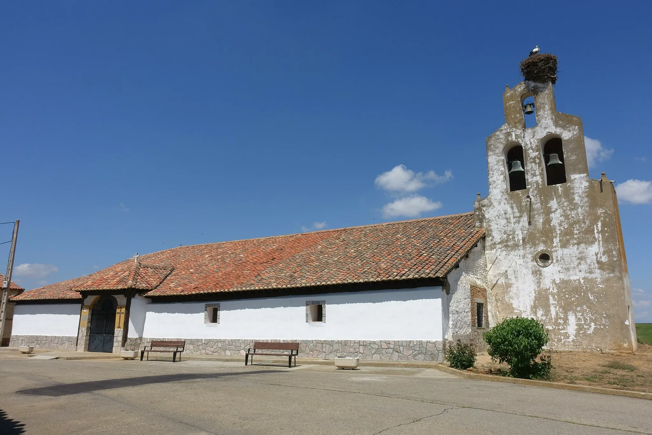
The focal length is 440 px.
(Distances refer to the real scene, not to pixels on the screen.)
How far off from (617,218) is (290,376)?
13.7 meters

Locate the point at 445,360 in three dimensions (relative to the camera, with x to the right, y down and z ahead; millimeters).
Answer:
(3934, 4692, 14391)

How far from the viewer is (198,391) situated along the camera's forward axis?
29.4 ft

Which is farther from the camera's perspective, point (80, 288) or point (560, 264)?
point (80, 288)

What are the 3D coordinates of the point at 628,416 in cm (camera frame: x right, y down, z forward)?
(481, 315, 697)

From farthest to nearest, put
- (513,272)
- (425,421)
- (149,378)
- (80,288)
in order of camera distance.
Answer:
1. (80,288)
2. (513,272)
3. (149,378)
4. (425,421)

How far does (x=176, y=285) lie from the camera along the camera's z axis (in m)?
21.5

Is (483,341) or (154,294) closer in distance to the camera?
(483,341)

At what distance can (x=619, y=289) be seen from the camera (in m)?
15.6

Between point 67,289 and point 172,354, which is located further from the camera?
point 67,289

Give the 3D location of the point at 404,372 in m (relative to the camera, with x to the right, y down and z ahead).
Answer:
(2.28, 4.50, 12.77)

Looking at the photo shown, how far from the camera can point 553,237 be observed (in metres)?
17.1

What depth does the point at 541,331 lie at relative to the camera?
37.3 feet

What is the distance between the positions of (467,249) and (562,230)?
3.75 metres

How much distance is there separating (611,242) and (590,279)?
5.10 ft

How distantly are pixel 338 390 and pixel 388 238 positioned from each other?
38.6 feet

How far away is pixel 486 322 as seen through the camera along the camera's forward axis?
17.8 meters

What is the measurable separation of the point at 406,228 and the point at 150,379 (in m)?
13.4

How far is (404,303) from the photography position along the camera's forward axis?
15617 mm

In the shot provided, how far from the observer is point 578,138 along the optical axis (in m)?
17.1

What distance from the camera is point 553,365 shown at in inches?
537

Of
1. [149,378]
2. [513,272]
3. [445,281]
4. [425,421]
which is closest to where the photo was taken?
[425,421]

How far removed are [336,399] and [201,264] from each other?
57.7ft
